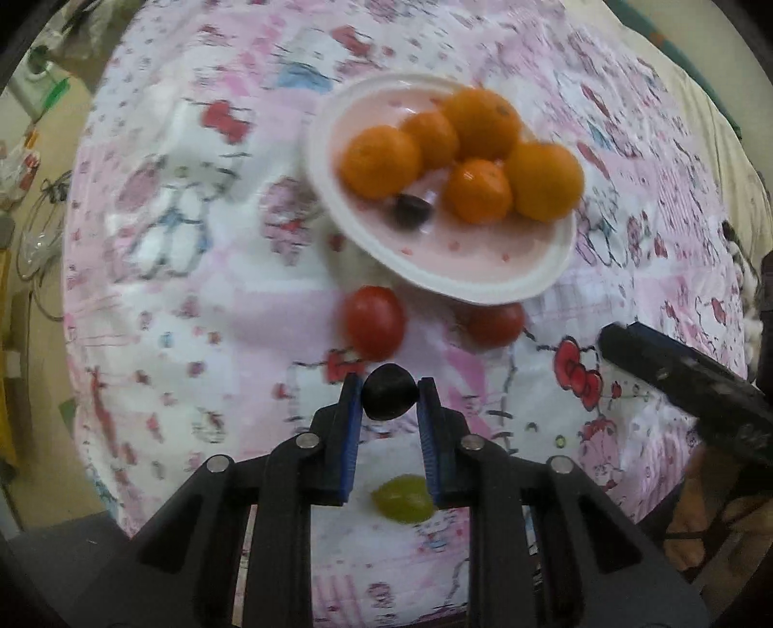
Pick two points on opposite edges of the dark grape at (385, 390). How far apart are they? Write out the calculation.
True span ≈ 2.1 cm
Opposite edges: (372, 372), (402, 414)
Apparent span = √((402 − 372)² + (414 − 372)²) = 52 px
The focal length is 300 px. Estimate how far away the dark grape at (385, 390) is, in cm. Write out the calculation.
Depth = focal length × true span / apparent span = 300 × 2.1 / 52 = 12.1 cm
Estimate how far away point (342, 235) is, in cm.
16.4
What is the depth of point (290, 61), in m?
0.174
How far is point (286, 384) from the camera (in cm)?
14.4
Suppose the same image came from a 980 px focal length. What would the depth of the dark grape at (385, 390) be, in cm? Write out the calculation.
Depth = focal length × true span / apparent span = 980 × 2.1 / 52 = 39.6 cm
